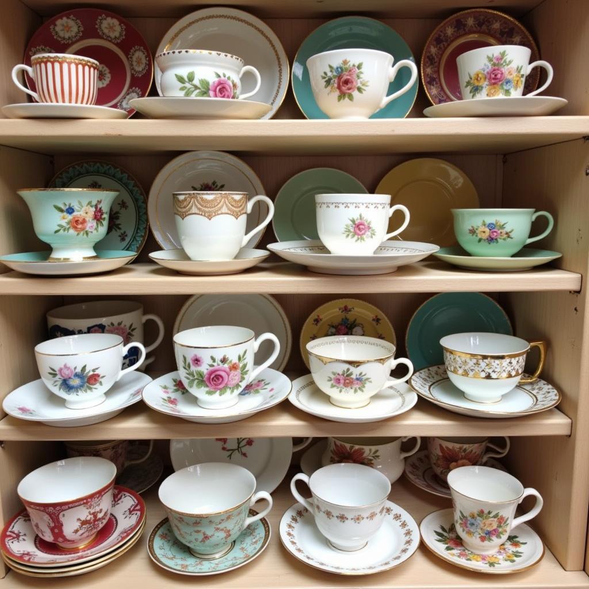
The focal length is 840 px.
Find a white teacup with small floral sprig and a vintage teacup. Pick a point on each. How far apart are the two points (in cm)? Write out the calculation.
White teacup with small floral sprig: at (220, 362), depth ≈ 90.1 cm
Vintage teacup: at (106, 324), depth ≈ 100.1 cm
Offset across the image ≈ 14.9 cm
Depth offset = 100.1 − 90.1 = 10.0 cm
Straight-line distance = √(offset across the image² + depth offset²) = √(14.9² + 10.0²) = 17.9 cm
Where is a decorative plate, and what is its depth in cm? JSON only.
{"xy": [236, 44], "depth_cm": 100.6}
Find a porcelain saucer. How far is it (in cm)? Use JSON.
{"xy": [352, 263], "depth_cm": 88.0}
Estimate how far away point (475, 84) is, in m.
0.902
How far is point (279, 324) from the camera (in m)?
1.065
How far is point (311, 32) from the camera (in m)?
1.012
